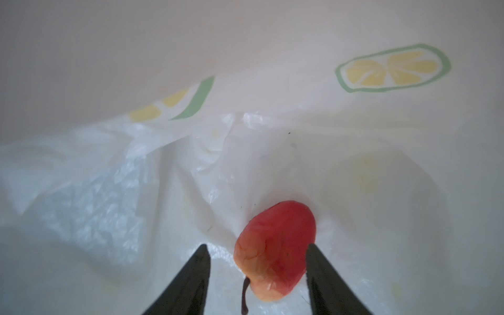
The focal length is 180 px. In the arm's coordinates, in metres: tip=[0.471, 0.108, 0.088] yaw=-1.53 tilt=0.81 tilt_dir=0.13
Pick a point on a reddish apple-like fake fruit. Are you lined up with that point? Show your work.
Reddish apple-like fake fruit: at (275, 251)
Spot straight below the gripper: (260, 243)
Offset right in the picture: about 0.011 m
Offset up in the picture: about -0.005 m
Picture right, in the arm's axes = (cos(yaw), sin(yaw)) = (cos(-1.53), sin(-1.53)) = (0.041, -0.999)
Picture up, in the arm's axes = (-sin(yaw), cos(yaw)) = (0.999, 0.041)
Move = offset right * picture right + offset up * picture up = 0.011 * (0.041, -0.999) + (-0.005) * (0.999, 0.041) = (-0.005, -0.011) m
Goal = tip + move = (0.471, 0.108) + (-0.005, -0.011) = (0.466, 0.097) m
Length of the move = sqrt((-0.005)^2 + (-0.011)^2) = 0.012 m
Lined up (within 0.02 m)? 0.012 < 0.02, so yes
